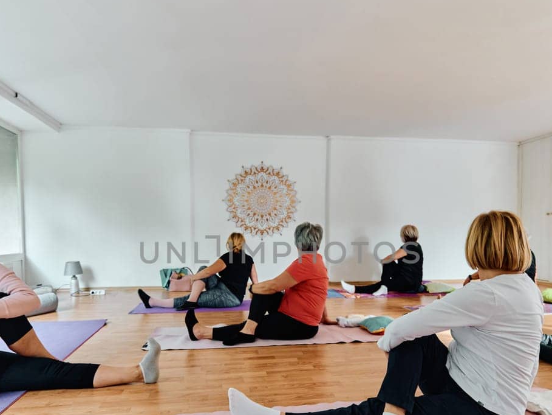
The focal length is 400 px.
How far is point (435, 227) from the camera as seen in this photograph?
733cm

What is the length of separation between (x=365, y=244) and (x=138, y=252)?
392 cm

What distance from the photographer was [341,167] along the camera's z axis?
714 cm

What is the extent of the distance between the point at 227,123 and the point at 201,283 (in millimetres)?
2853

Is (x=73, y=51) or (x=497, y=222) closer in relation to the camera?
(x=497, y=222)

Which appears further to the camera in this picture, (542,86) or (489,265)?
(542,86)

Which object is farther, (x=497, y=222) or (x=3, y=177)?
(x=3, y=177)

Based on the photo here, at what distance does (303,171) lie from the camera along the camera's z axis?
705 cm

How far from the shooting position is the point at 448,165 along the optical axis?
744 cm

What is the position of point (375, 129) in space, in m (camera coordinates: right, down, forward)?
(1.65, -1.24, 6.71)

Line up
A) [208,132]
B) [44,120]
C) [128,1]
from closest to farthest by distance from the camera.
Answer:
[128,1]
[44,120]
[208,132]

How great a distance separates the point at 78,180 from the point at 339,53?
4.64m

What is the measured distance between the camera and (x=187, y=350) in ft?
9.35

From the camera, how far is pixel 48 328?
359 cm

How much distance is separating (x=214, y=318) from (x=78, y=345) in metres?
1.40

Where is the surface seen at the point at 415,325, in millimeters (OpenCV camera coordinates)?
(482, 414, 1330)

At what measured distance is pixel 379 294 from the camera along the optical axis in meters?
5.54

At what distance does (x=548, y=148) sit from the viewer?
22.8 feet

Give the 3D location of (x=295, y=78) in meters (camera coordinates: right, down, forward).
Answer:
(0.21, -1.36, 4.46)

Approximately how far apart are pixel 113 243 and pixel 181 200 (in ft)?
4.27

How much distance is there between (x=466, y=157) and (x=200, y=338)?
6342 mm

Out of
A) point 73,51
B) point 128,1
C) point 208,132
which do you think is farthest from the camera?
point 208,132

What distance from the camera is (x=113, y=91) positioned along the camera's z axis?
4.88 meters
